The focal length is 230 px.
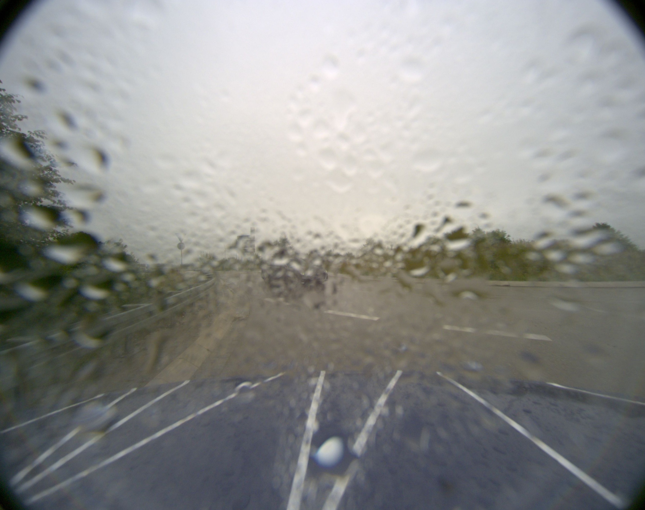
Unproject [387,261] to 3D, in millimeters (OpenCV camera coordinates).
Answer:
(4723, 280, 16856)

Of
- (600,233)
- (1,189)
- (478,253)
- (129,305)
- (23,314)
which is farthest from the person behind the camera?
(600,233)

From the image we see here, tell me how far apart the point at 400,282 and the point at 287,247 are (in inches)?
1398

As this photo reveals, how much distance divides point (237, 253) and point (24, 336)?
22.0m

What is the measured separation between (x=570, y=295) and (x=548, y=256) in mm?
7120

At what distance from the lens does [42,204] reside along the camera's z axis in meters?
5.40

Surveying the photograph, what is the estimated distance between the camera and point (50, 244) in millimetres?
5808

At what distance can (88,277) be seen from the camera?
8287 mm

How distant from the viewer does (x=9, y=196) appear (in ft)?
16.9

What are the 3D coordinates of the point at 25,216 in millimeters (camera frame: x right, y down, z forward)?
(-6930, -954, 5251)

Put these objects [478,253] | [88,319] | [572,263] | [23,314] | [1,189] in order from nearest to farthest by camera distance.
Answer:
1. [1,189]
2. [23,314]
3. [88,319]
4. [572,263]
5. [478,253]

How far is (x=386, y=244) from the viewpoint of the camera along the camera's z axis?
22048 millimetres

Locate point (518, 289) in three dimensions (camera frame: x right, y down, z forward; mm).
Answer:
(7629, 1264, 8868)

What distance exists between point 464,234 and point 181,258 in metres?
23.9

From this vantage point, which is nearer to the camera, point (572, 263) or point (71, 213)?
point (71, 213)

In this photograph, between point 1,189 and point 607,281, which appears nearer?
point 1,189

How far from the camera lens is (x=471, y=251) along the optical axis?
15067 millimetres

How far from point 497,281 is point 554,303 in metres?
3.27

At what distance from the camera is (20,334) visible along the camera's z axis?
5.73 metres

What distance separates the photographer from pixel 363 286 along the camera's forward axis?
1104 centimetres

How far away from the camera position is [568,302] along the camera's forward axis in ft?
21.7

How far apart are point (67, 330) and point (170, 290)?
563 centimetres

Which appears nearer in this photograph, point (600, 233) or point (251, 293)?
point (251, 293)
